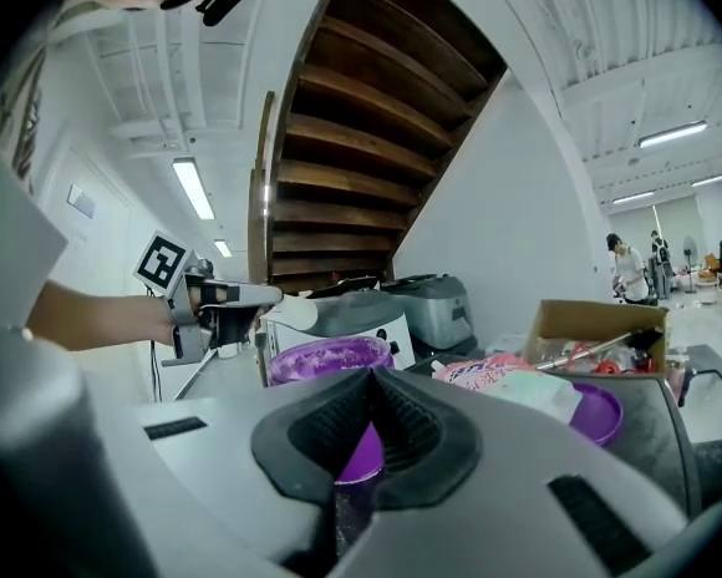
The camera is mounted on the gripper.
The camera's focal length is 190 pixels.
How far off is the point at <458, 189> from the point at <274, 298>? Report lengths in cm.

I'd say 148.6 centimeters.

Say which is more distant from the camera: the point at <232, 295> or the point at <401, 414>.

The point at <232, 295>, by depth.

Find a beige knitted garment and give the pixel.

I can't tell, because I don't see any beige knitted garment.

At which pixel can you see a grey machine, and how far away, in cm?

<432, 308>, 103.6 centimeters

